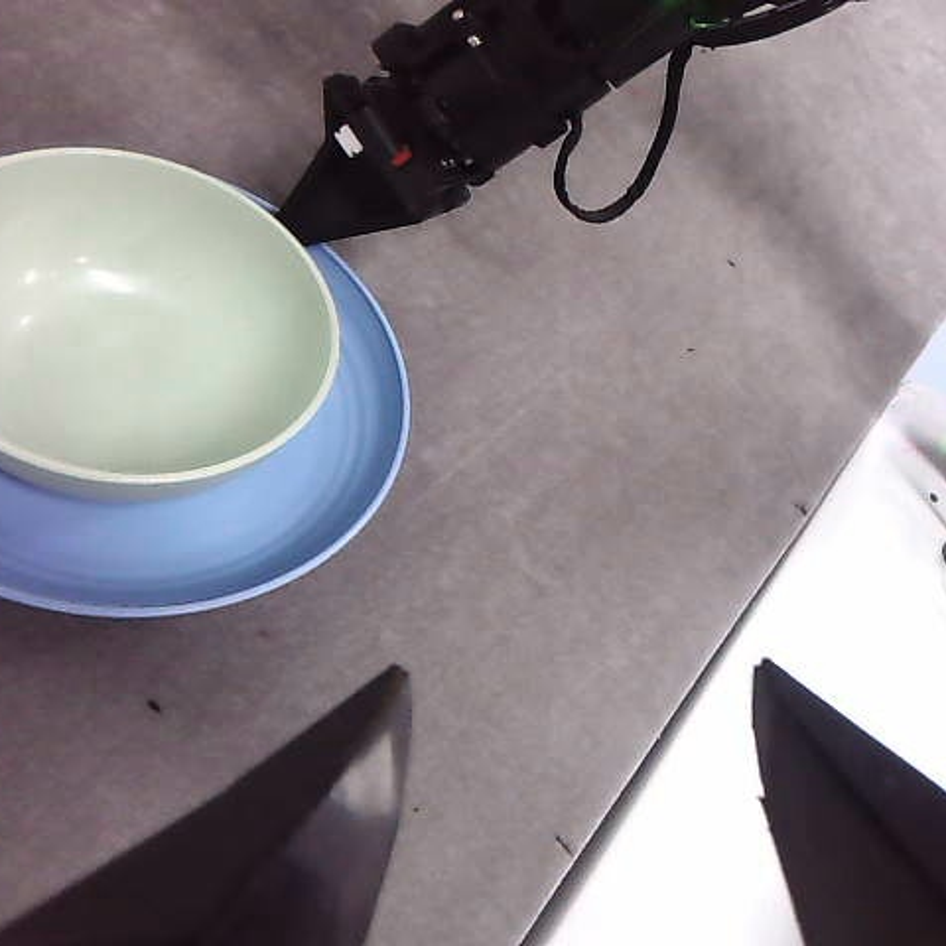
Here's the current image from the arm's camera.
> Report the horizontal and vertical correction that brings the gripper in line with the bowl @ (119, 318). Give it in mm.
173 millimetres to the left and 9 millimetres up.
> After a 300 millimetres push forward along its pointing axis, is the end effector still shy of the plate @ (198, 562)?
No.
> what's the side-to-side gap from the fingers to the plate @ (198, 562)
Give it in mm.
132 millimetres to the left.
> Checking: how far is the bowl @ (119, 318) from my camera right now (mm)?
332 millimetres.
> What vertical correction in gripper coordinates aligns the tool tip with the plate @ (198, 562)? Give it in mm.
64 millimetres down.
